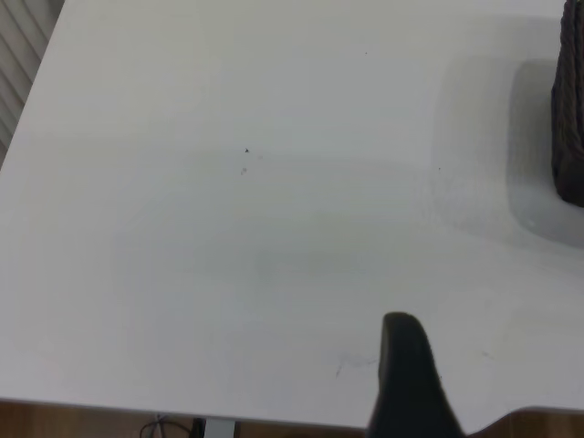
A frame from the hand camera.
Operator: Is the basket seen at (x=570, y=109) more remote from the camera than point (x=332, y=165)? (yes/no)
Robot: no
